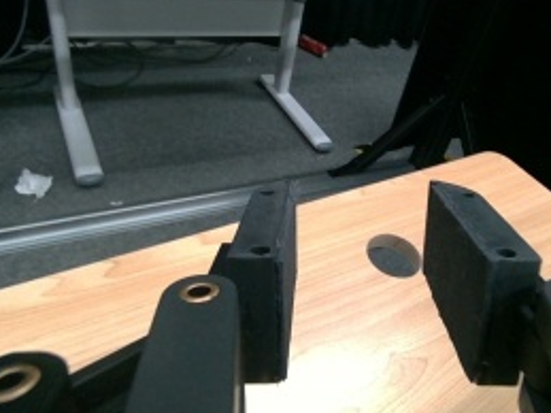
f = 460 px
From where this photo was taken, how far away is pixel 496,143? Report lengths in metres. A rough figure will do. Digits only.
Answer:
1.38
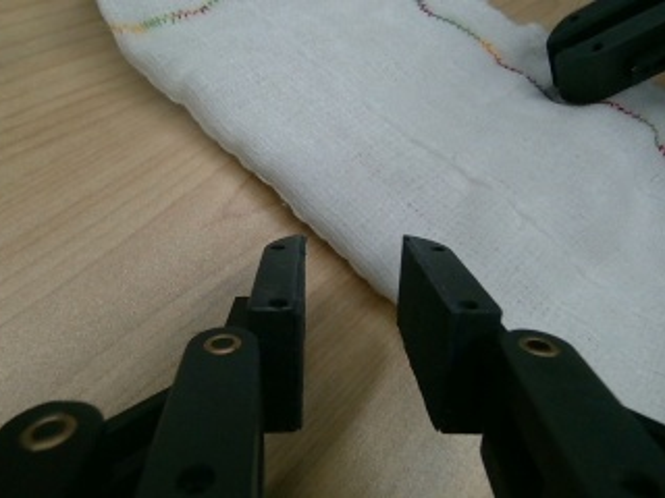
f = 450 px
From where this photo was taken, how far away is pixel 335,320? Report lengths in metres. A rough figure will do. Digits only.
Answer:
0.13
